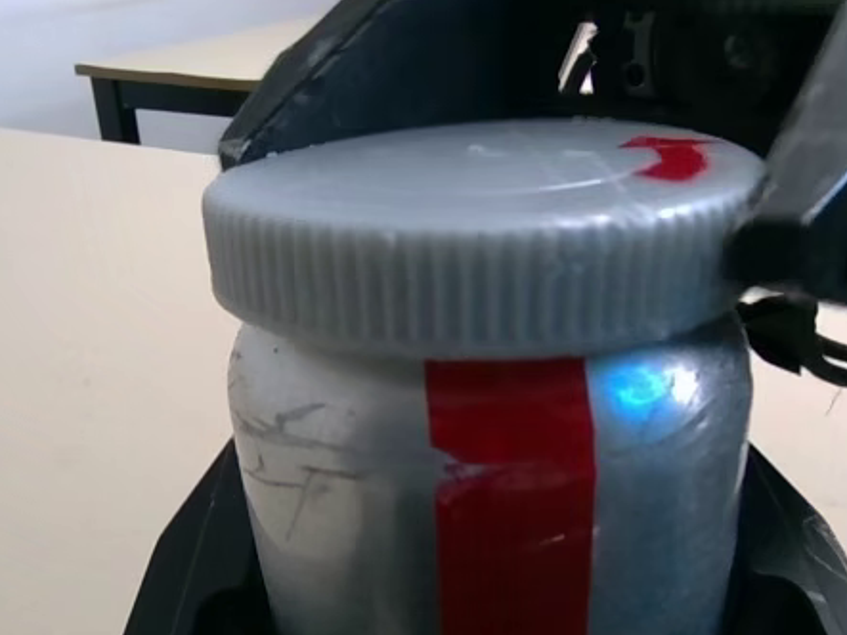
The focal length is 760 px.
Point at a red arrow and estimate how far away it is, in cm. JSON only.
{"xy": [681, 159], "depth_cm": 7.6}
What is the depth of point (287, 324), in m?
0.067
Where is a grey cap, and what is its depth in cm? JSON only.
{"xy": [538, 238], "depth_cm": 5.9}
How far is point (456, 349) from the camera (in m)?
0.062
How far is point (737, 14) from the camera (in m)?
0.124
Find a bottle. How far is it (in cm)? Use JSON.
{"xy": [490, 385], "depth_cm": 6.4}
